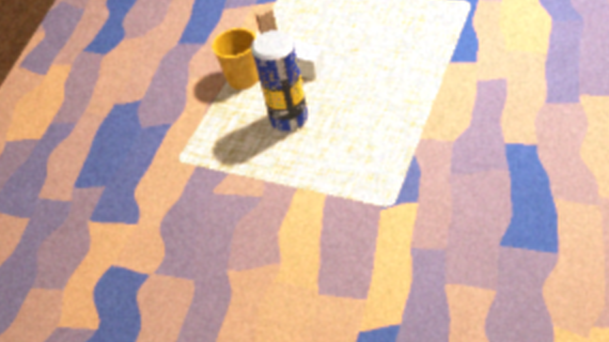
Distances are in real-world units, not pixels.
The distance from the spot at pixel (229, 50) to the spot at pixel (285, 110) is 0.162 m.
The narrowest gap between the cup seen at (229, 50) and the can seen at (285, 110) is 0.056 m.
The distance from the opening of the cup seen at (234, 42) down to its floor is 0.061 m.
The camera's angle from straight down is 41°.
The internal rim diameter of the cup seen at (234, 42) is 0.056 m.
